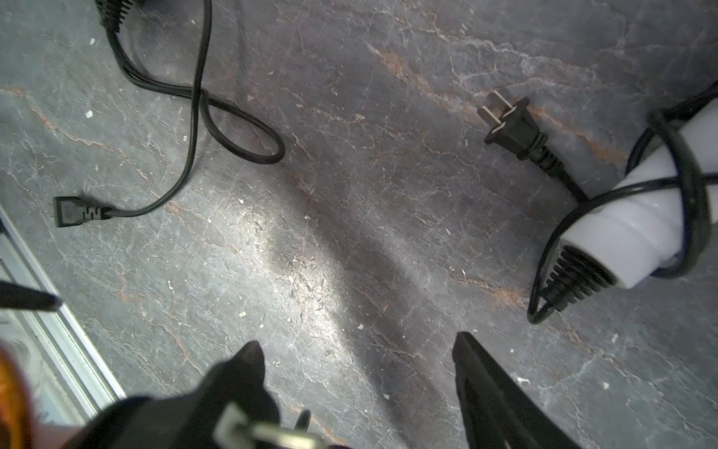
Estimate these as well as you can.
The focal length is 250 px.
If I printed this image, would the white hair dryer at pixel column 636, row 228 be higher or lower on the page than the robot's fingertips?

higher

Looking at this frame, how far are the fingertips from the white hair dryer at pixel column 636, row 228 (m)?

0.136 meters

